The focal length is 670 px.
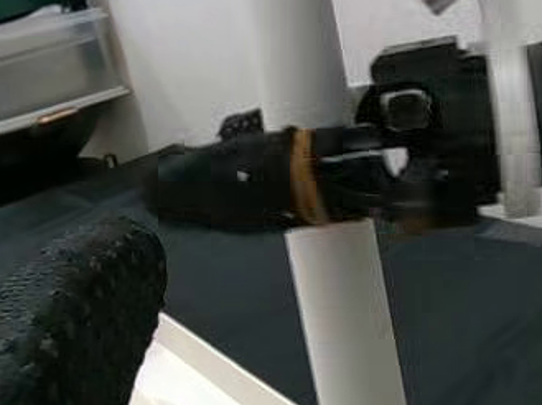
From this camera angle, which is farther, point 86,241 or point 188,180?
point 188,180

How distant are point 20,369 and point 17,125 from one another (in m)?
0.94

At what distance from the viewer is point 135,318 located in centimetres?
9.0

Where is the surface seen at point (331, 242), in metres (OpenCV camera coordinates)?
(0.023, 0.015, 0.245)

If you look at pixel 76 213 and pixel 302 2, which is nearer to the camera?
pixel 302 2

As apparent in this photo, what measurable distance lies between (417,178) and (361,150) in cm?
1.9

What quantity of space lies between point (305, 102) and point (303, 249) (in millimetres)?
60

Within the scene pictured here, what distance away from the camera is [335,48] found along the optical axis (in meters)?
0.22

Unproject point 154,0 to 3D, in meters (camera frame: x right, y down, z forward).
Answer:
(-0.154, -0.267, 0.887)

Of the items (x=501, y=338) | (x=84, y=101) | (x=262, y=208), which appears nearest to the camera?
(x=262, y=208)

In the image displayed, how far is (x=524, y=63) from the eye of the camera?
0.19 m

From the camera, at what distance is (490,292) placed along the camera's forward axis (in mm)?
458

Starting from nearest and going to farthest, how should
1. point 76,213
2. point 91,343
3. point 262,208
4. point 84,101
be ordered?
1. point 91,343
2. point 262,208
3. point 76,213
4. point 84,101

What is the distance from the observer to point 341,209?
0.664 ft

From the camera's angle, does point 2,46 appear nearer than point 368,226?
No

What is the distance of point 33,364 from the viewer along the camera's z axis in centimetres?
6.7

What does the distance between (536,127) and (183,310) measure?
1.196ft

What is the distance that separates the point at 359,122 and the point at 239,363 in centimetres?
25.5

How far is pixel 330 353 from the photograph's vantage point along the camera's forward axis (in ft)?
0.87

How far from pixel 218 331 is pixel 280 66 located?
0.29 meters

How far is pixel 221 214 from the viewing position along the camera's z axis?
0.21 m

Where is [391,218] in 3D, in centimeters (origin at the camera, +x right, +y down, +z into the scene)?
(3.6, 0.5, 19.9)

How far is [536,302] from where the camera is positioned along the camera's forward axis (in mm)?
433
